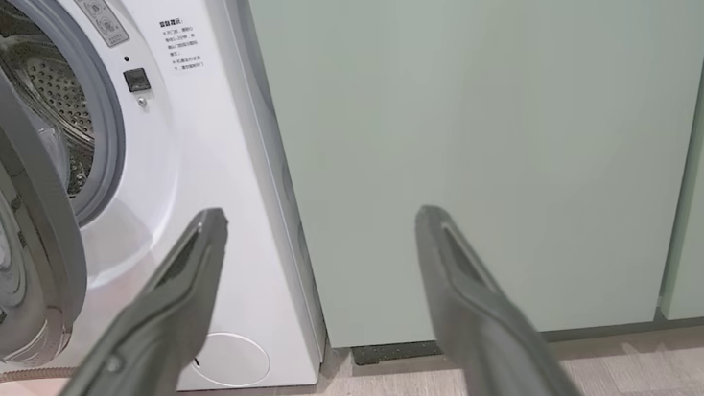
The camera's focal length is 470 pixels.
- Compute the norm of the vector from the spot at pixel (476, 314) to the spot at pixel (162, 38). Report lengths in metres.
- 0.443 metres
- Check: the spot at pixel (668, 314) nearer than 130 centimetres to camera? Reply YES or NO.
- YES
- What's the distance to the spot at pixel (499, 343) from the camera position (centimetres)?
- 7.4 centimetres
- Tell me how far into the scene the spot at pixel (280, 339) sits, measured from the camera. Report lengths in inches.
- 25.3 inches
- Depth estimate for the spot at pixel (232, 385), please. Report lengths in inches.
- 27.3 inches
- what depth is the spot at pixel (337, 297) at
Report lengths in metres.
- 0.616 metres
